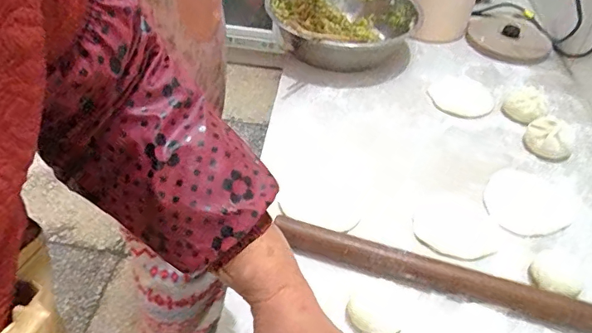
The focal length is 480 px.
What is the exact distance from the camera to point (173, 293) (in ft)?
3.14

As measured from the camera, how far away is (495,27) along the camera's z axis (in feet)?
3.16

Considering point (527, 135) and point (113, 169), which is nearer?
point (113, 169)

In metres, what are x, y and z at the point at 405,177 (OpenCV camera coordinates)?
(0.151, 0.015, 0.659)

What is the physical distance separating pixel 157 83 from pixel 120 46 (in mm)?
49

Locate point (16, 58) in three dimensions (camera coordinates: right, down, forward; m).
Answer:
(-0.082, -0.032, 0.138)

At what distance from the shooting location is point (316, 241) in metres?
0.53

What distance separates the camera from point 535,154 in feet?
2.29

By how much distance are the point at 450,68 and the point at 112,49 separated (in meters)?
0.72

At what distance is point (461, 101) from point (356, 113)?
18.6 cm

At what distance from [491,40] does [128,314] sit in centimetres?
114.3

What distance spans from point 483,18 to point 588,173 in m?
0.45

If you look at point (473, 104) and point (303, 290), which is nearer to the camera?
point (303, 290)

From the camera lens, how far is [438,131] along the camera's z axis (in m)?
0.73

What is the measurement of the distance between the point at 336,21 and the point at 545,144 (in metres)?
0.45

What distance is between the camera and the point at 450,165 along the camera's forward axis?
26.60 inches

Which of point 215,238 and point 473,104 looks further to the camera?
point 473,104

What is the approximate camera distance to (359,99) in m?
0.76

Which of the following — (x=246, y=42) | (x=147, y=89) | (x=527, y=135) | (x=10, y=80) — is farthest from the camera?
(x=246, y=42)

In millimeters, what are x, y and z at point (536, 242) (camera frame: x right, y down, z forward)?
(288, 91, 573)

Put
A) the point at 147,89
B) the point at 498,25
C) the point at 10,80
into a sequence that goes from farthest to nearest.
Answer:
the point at 498,25, the point at 147,89, the point at 10,80

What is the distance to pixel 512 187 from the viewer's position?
641 mm

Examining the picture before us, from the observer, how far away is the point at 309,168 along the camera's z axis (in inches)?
27.95
